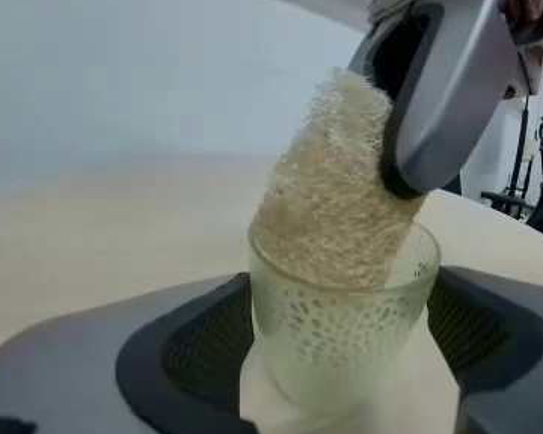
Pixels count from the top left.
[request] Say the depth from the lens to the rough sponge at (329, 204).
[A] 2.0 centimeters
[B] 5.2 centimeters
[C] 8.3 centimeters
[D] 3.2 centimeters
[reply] [C] 8.3 centimeters
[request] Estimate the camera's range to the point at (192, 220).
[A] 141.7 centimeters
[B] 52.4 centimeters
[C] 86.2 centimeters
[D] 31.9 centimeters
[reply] [D] 31.9 centimeters
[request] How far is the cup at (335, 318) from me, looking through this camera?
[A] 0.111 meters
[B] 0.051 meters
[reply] [B] 0.051 meters
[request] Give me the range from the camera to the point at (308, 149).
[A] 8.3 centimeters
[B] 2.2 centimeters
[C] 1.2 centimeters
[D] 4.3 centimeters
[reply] [A] 8.3 centimeters
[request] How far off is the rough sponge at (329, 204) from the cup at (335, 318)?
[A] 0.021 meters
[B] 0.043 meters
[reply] [B] 0.043 meters
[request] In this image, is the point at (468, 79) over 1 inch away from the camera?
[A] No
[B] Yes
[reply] [B] Yes
